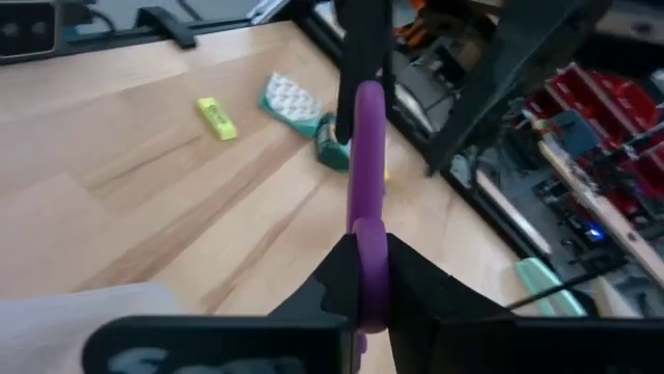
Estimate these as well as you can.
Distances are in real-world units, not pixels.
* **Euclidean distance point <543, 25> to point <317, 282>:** 11.3 centimeters.
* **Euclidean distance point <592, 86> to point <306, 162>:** 399.9 centimeters.
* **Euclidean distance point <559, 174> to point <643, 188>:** 209.9 centimeters.
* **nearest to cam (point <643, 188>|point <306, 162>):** Point <306, 162>.
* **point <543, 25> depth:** 11.2 centimeters.
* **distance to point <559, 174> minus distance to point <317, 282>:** 198.0 centimeters.
